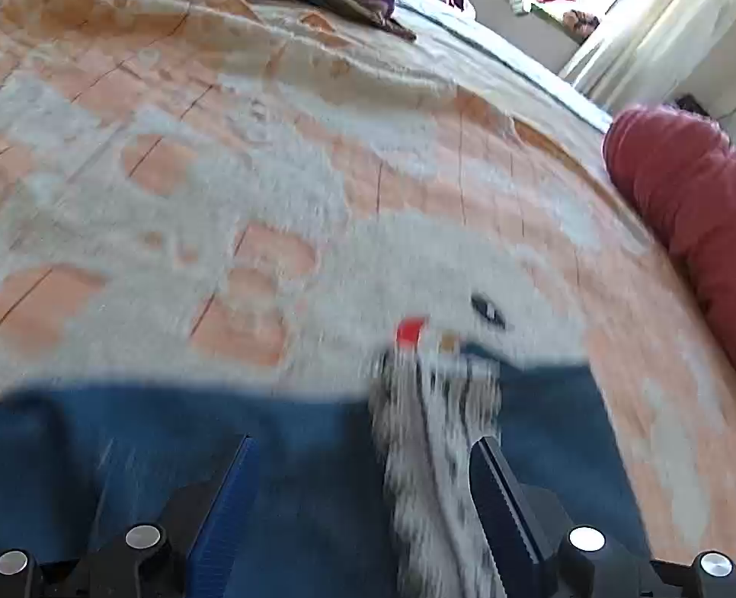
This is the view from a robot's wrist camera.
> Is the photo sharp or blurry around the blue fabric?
Somewhat blurry
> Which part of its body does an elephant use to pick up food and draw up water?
Its trunk
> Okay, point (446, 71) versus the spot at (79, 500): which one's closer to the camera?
The spot at (79, 500).
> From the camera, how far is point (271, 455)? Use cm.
16.7 cm.
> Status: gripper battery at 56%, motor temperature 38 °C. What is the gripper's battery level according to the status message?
The gripper's battery level is 56%.
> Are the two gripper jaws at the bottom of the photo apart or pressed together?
The two gripper jaws are apart, with a wide gap between them.
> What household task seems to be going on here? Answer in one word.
Folding
